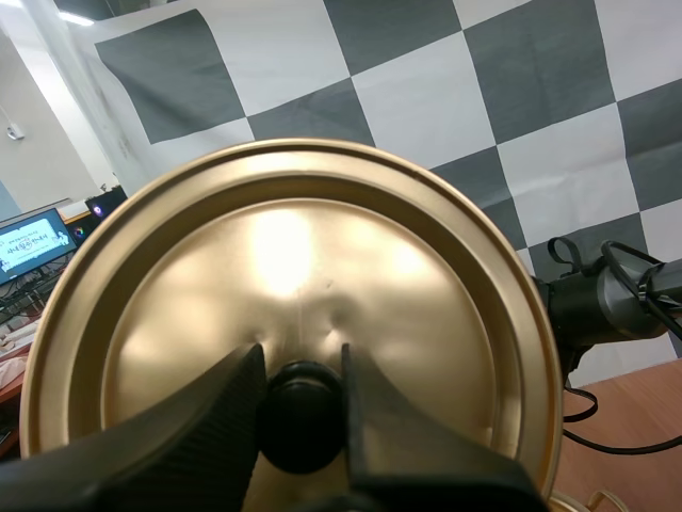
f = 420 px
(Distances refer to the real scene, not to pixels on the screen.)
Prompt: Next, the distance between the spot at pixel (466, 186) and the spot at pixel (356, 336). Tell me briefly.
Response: Somewhere around 49.4 cm.

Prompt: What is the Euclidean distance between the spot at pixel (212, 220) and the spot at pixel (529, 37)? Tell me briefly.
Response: Around 53.4 cm, point to point.

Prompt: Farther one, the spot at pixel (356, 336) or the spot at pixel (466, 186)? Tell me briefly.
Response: The spot at pixel (466, 186) is deeper.

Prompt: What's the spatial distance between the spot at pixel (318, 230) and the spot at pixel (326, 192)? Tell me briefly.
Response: Around 1.4 cm, point to point.

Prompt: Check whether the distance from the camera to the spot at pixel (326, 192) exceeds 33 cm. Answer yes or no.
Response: no

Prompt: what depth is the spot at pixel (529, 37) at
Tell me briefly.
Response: Maybe 52.1 cm.

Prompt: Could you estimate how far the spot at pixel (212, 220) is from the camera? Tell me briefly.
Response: Around 14.9 cm.

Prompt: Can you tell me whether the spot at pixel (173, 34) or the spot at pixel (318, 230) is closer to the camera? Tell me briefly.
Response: Looks like the spot at pixel (318, 230).

